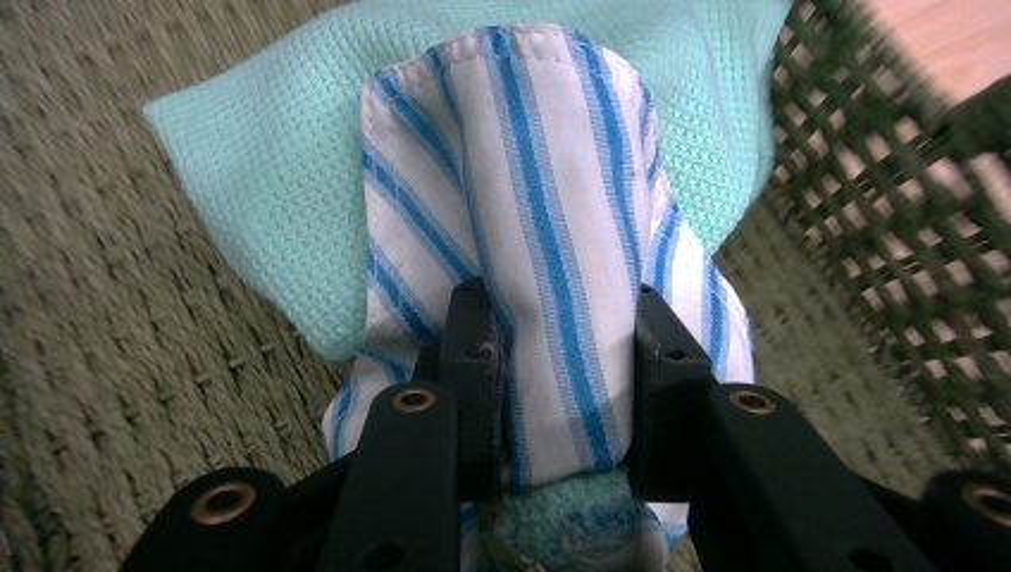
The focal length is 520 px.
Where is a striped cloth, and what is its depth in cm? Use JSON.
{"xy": [520, 196], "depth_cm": 8.4}
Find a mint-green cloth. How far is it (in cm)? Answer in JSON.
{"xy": [258, 129], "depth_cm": 10.7}
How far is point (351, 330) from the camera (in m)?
0.11
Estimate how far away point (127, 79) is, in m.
0.18
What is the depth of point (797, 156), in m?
0.17
